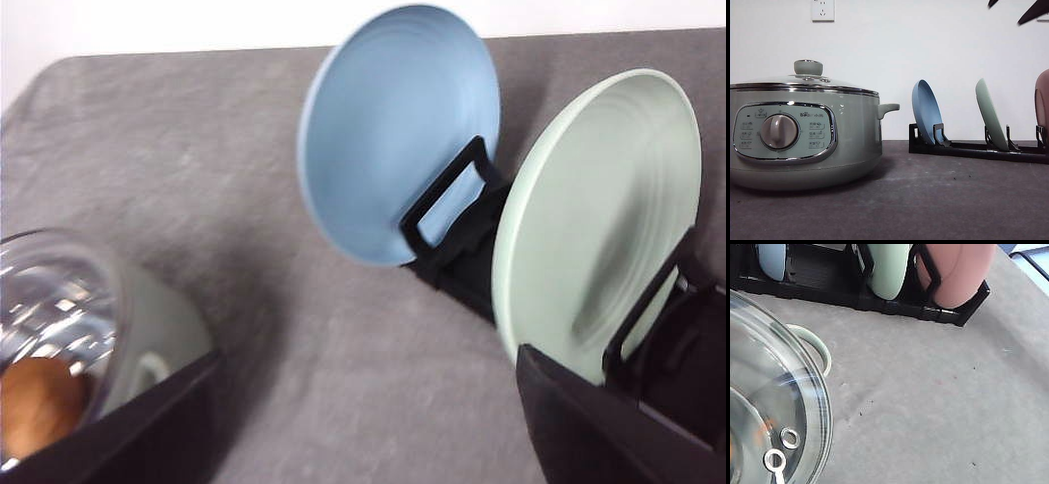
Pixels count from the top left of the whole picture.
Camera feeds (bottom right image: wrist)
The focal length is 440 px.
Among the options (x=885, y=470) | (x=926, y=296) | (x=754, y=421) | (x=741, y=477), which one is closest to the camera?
(x=741, y=477)

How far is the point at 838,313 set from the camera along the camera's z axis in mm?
666

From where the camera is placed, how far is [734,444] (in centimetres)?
40.2

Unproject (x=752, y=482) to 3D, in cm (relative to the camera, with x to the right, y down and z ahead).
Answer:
(-12.5, 10.8, 38.3)

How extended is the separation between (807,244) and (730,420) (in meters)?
0.381

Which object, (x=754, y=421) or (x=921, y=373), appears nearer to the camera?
(x=754, y=421)

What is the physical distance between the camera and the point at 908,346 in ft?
2.262

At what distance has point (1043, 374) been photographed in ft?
2.646

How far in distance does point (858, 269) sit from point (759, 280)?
0.170m

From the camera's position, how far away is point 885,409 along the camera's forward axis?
578 millimetres

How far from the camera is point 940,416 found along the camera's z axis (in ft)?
2.025

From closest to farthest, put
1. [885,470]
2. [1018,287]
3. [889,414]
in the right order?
[885,470] < [889,414] < [1018,287]

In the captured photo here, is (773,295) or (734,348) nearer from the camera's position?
(734,348)

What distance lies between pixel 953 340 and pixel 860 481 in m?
0.346

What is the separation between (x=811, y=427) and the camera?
34.5 cm

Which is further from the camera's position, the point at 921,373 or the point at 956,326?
the point at 956,326

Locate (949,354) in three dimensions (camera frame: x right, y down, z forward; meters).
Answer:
(0.096, -0.015, 0.723)

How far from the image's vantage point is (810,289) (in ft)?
2.092

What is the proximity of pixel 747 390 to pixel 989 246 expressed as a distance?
39.1 centimetres

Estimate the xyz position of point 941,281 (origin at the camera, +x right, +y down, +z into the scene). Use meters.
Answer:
(0.079, -0.127, 0.706)

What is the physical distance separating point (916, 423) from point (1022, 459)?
0.554 feet

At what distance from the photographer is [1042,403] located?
747 mm

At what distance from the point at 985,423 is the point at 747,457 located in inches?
14.55
